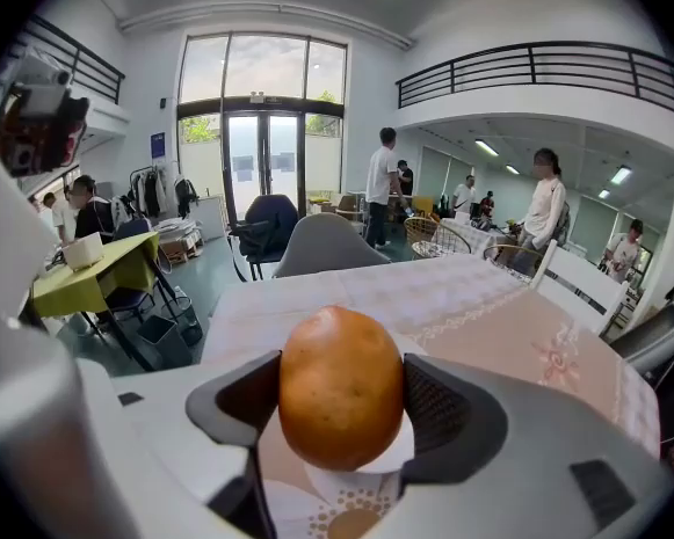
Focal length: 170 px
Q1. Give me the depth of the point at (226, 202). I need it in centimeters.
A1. 326.6 cm.

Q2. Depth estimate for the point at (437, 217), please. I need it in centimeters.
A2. 485.3 cm.

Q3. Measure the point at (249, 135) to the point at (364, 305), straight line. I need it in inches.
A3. 167.4 in.

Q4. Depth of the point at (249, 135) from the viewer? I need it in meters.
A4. 2.884 m.

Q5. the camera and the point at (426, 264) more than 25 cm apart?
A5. Yes.

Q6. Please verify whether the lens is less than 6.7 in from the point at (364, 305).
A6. No.

